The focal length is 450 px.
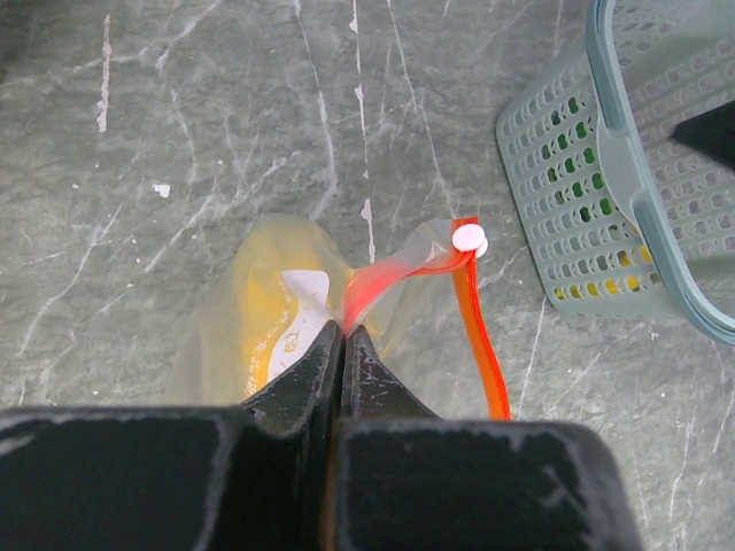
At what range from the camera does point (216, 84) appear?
39.6cm

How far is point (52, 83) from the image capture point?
35.4 centimetres

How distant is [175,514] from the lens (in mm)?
32

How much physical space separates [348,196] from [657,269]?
25.6 centimetres

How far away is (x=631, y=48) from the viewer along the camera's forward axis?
447 millimetres

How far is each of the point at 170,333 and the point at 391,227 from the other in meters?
0.215

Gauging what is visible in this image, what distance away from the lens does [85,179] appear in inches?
13.85

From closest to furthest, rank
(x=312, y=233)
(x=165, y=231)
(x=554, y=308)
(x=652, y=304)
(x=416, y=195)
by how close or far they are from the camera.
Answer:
(x=652, y=304)
(x=165, y=231)
(x=312, y=233)
(x=416, y=195)
(x=554, y=308)

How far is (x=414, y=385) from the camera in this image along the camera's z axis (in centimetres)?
41.5

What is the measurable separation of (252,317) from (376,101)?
0.243 m

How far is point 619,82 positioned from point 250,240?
0.993 ft

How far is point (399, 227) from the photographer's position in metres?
0.433

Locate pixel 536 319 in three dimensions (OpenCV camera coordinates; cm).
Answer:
(17.8, 4.3, 46.9)

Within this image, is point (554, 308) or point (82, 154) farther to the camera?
point (554, 308)

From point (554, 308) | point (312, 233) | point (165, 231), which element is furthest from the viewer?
point (554, 308)

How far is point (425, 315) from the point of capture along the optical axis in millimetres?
429

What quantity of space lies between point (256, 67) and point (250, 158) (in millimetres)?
90

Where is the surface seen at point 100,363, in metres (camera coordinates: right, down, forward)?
(-0.201, 0.064, 0.337)

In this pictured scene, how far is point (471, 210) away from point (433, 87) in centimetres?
13.6

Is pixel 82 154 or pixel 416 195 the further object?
pixel 416 195

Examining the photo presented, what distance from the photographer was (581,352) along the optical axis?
0.481 metres

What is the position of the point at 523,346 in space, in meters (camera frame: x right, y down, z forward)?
(0.160, 0.069, 0.458)

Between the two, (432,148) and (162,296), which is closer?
(162,296)
